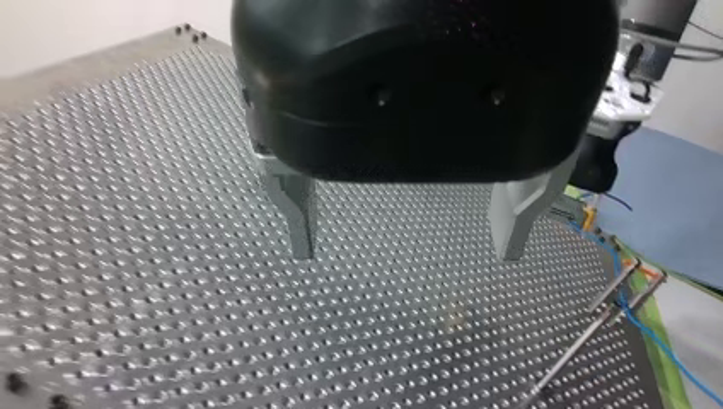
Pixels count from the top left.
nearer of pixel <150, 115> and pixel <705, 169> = pixel <150, 115>
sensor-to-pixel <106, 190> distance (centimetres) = 48.6
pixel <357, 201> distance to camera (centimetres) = 65.2
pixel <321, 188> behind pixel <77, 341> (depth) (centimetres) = 28.4
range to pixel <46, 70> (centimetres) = 60.1
